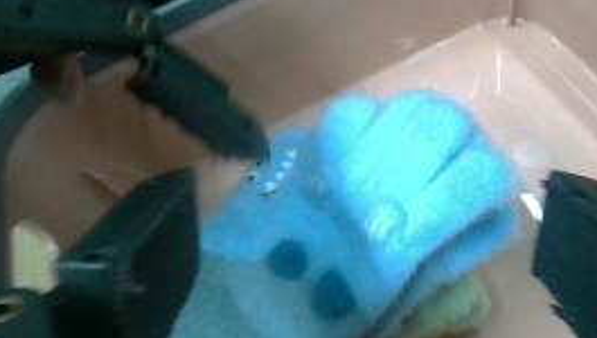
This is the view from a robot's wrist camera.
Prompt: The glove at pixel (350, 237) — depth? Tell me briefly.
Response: Estimated at 149 mm.

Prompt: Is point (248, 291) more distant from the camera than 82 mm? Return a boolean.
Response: True

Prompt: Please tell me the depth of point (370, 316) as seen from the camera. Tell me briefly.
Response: 139 mm or so.

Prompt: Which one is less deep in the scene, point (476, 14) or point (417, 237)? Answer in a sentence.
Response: The nearer one is point (417, 237).

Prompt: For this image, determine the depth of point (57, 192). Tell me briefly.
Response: 220 mm.

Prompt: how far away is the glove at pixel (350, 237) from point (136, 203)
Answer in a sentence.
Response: That's roughly 79 mm.

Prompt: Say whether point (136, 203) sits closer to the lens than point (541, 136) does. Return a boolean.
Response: True

